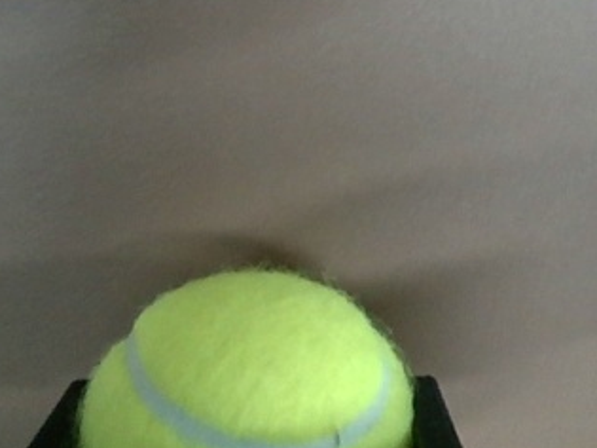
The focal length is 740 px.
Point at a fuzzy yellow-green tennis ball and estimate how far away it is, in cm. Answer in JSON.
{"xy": [245, 424], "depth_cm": 11.0}
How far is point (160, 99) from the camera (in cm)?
15.4
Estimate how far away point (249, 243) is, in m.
0.167
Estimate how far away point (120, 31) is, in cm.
14.9
